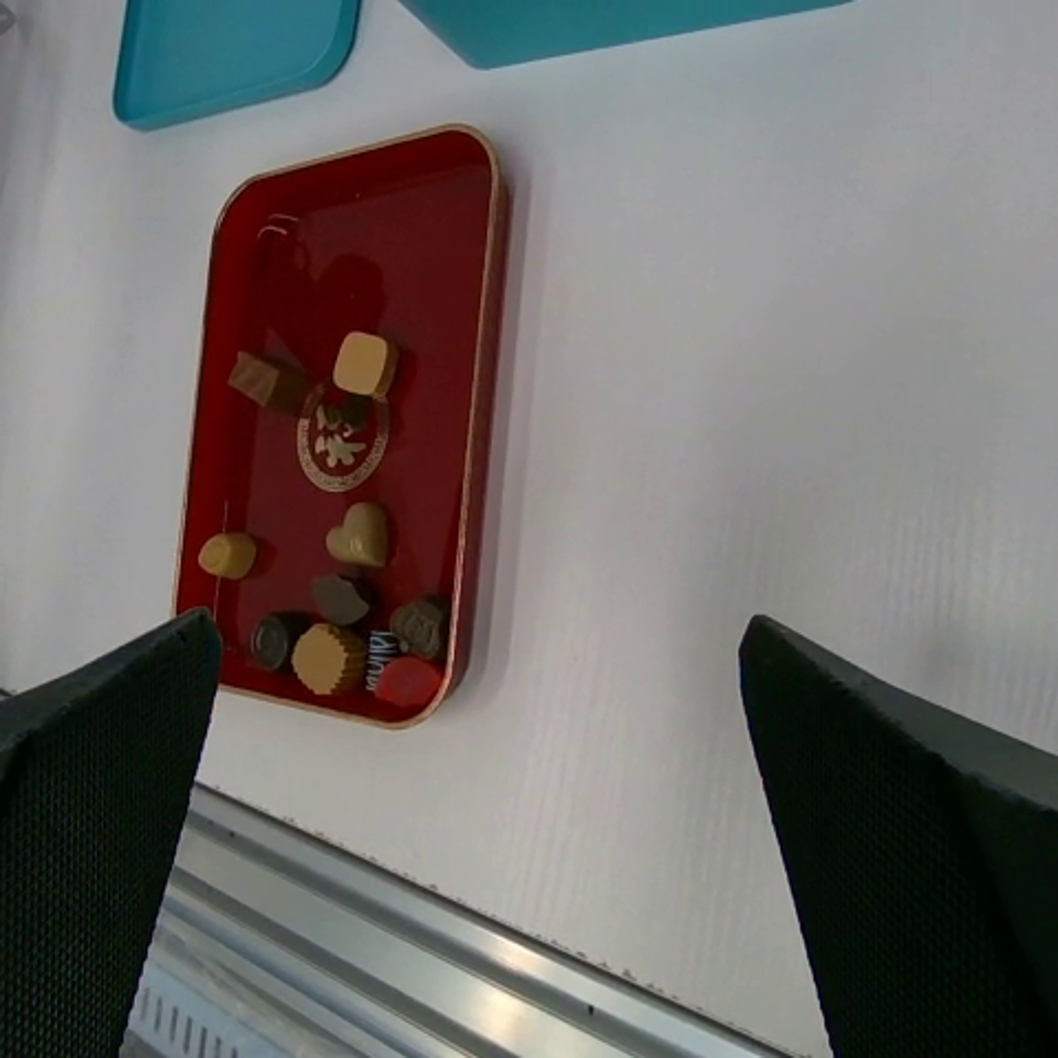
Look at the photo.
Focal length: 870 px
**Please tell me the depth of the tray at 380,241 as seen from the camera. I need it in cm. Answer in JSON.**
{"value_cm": 38.4}

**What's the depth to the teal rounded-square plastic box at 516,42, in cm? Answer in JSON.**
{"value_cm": 33.4}

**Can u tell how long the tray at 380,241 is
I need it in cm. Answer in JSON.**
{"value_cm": 23.8}

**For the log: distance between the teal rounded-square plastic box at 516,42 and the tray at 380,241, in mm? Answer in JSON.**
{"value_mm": 99}

